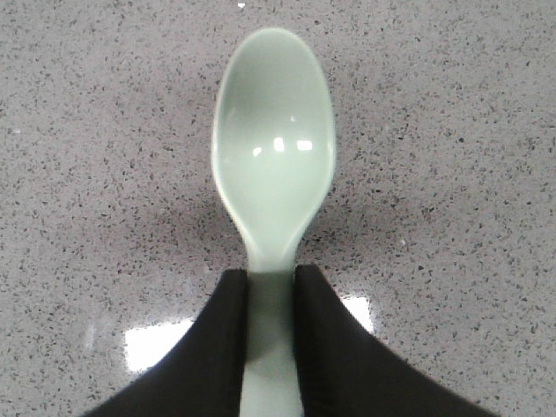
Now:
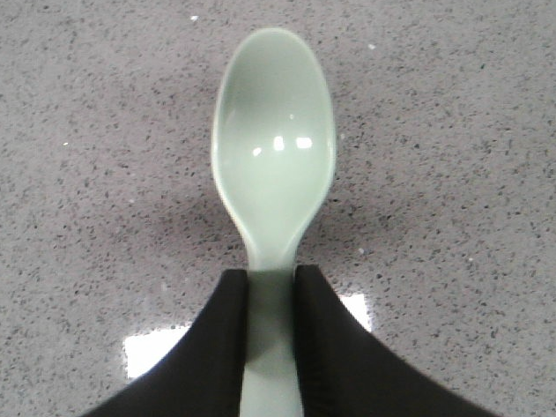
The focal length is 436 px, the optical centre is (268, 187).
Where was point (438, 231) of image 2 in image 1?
[442, 231]
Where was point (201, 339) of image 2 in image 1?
on the gripper
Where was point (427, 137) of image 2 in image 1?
[431, 139]
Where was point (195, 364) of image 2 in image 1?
on the gripper
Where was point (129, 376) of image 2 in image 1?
hidden
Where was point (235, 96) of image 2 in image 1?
moved
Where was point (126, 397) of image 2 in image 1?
on the gripper
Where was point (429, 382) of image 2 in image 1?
on the gripper
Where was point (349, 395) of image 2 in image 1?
on the gripper
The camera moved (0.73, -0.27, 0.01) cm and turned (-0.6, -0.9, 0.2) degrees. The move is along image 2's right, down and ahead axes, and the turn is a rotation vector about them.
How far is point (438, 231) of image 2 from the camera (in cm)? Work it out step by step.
Match in image 1: (442, 231)
Lens distortion: small
With the camera's turn undone = (442, 231) rotated by (0.6, 0.9, -0.2) degrees = (450, 226)
Shift in x = 450 - 438 = 12 px
Pixels from centre = 450 - 268 = 182 px
Depth = (focal length · move right - pixels from centre · move ahead) / shift = (436 · 0.73 - 182 · 0.01) / 12 = (318.28 - 1.82) / 12 = 316.46 / 12 = 26.4 cm
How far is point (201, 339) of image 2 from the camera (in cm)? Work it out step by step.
Match in image 1: it moves with the camera, so can't triangulate
Depth by eye ≈ 8.2 cm
